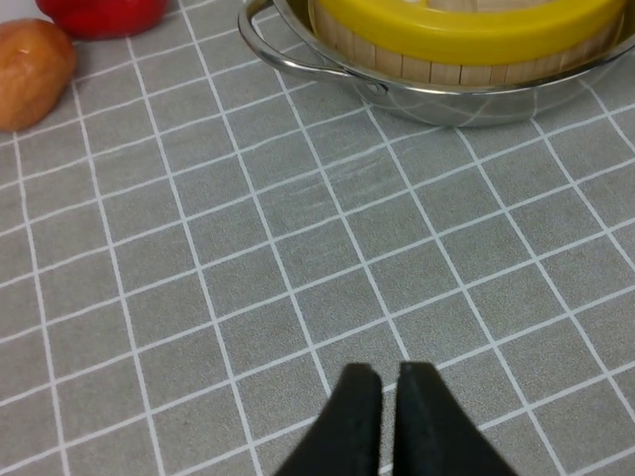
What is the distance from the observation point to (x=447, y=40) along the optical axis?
392 mm

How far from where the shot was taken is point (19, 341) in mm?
424

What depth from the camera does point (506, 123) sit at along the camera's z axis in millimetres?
451

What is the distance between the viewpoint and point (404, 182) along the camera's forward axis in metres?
0.449

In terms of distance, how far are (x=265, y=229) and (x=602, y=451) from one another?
0.758 ft

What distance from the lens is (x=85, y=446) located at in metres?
0.383

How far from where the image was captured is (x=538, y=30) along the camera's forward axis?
388mm

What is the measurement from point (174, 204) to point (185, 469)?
0.172 m

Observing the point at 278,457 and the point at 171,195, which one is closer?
the point at 278,457

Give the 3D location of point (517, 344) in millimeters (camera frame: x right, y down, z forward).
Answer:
(110, 59, 379)

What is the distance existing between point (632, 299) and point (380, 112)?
0.676 feet

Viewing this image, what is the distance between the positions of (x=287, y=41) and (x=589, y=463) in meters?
0.360

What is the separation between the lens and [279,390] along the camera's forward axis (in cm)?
38.5

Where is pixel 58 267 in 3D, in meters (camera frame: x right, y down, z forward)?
(-0.159, 0.019, 0.450)

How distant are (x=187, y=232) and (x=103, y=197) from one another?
0.068m

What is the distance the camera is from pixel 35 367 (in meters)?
0.414

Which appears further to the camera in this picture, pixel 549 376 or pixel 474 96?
pixel 474 96

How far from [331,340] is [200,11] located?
12.06 inches

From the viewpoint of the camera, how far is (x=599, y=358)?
1.210 feet

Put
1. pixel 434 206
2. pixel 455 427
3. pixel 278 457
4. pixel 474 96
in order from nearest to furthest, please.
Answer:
pixel 455 427 < pixel 278 457 < pixel 474 96 < pixel 434 206

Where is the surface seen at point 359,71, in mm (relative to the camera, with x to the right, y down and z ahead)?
(25, -98, 410)

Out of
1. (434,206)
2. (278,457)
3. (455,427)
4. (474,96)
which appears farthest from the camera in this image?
(434,206)

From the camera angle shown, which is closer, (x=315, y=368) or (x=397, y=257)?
(x=315, y=368)
